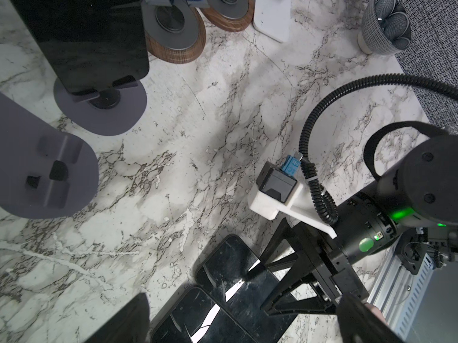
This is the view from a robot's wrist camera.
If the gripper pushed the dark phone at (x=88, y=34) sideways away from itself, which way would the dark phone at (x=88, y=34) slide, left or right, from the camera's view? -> left
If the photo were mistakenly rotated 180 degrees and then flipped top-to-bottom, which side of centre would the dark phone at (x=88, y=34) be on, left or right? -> right
